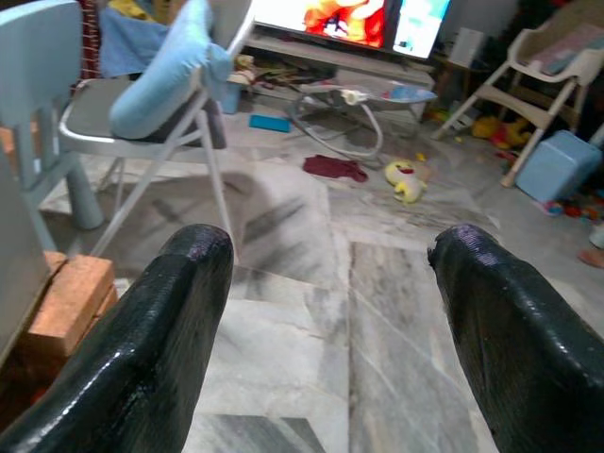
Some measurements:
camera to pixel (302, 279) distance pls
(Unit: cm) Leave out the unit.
116.3
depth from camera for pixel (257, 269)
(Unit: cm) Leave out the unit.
115.7
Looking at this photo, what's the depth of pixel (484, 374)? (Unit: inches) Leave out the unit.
3.0
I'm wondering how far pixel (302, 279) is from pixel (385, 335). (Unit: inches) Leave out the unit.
11.4
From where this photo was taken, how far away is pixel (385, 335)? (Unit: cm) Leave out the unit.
106.2
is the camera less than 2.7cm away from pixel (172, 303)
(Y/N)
N
